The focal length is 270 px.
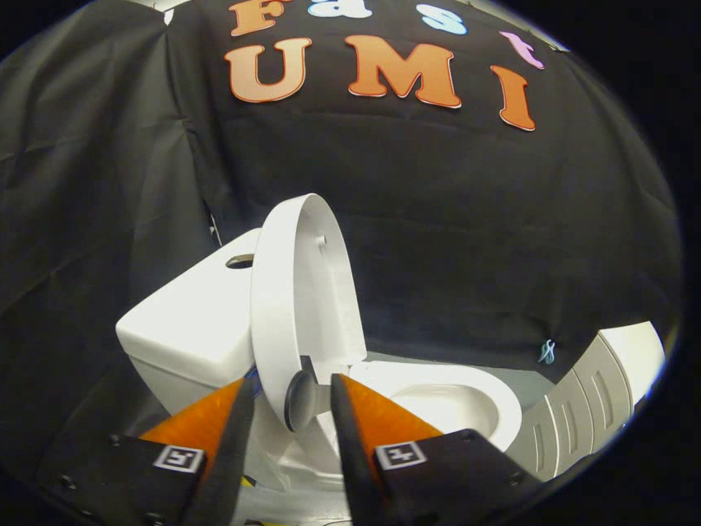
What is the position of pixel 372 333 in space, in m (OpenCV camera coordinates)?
(0.113, 0.378, 1.235)

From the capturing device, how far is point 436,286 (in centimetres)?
107.5

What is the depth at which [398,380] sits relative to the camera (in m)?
0.549

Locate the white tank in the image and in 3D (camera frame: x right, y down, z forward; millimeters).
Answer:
(188,332), at (-133, 66, 188)

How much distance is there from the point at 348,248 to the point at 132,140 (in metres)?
0.919

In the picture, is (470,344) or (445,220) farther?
(470,344)

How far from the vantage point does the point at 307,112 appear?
0.816 meters

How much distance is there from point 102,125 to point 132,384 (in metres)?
1.020

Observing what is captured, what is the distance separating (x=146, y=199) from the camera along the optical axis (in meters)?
0.673

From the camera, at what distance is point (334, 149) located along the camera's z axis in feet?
2.877

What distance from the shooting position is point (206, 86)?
0.764m

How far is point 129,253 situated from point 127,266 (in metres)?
0.050

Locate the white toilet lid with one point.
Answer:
(298, 299)

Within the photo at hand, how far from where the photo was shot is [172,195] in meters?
0.767

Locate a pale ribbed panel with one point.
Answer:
(590,397)

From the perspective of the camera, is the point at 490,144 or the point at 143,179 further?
the point at 490,144

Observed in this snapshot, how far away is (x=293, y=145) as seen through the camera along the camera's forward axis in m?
0.883

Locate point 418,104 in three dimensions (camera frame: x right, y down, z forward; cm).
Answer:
(27.1, -62.1, 76.3)

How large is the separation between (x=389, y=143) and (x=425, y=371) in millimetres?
801

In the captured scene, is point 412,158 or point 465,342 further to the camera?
point 465,342
